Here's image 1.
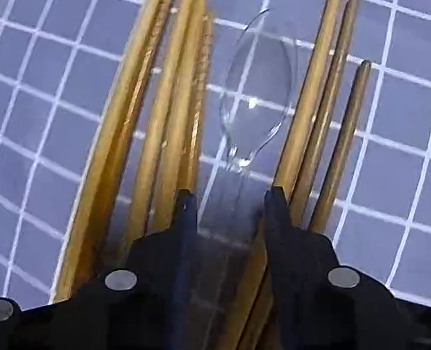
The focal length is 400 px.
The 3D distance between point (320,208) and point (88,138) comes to 4 inches.
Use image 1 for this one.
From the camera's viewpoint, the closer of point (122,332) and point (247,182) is point (122,332).
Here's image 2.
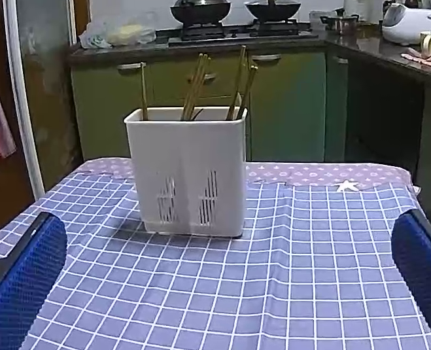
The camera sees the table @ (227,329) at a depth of 15 inches.
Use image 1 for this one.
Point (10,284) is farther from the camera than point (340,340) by 4 inches.
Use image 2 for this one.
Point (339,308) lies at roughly 15 inches from the camera.
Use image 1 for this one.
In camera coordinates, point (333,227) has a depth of 6 inches.
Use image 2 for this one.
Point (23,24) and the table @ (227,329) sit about 55 inches from each other.
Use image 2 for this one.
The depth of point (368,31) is 81 inches.
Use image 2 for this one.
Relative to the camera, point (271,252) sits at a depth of 19 inches.
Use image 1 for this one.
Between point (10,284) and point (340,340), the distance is 6 inches.
